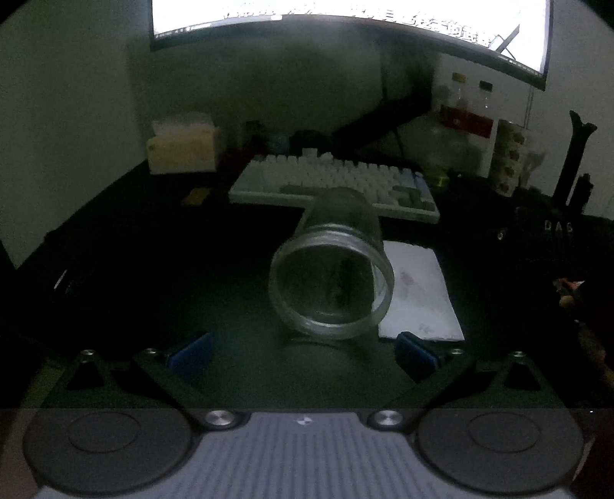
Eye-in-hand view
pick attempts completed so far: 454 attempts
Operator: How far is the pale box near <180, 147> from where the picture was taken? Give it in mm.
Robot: 466
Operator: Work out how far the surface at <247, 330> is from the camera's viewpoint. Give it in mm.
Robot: 234
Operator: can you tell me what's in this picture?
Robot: a gripper's two fingers reach toward a clear cylindrical container lying on its side on a dark desk, with a white keyboard, a white sheet, bottles and the bottom of a bright monitor behind it.
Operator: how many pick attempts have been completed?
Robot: 454 attempts have been completed so far.
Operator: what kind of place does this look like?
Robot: it looks like a dimly lit computer desk with a dark top.
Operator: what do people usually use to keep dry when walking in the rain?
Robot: an umbrella or a raincoat
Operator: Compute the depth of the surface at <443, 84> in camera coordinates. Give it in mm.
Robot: 484
